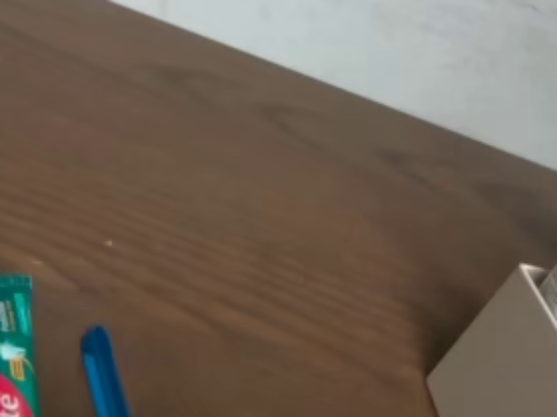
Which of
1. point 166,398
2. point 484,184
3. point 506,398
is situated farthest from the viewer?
point 484,184

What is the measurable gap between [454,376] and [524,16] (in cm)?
37.8

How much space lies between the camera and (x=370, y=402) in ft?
1.123

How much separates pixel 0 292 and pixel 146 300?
7.3 cm

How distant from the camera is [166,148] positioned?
44.0 centimetres

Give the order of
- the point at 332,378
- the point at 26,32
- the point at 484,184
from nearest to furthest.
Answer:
the point at 332,378, the point at 26,32, the point at 484,184

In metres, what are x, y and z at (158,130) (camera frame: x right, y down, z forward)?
(-0.085, -0.055, 0.453)

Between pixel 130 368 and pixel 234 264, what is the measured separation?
0.100m

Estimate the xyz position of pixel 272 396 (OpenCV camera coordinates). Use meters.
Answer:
(-0.004, 0.089, 0.319)

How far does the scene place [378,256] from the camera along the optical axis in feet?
1.451

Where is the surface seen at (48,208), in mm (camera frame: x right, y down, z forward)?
(-127, 0, 352)

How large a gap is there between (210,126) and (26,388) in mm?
271

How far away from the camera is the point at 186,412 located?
0.962 feet

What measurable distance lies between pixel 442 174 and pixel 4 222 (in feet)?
1.244

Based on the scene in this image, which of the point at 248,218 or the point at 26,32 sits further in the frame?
the point at 26,32

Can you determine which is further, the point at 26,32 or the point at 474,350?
the point at 26,32

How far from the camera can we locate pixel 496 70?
62.1cm

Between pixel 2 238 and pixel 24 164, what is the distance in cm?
6.3

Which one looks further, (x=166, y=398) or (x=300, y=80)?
(x=300, y=80)

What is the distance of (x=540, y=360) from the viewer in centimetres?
30.0

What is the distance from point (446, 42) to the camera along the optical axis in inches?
23.83

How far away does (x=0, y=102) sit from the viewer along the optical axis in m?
0.405

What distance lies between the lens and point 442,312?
42.5 cm
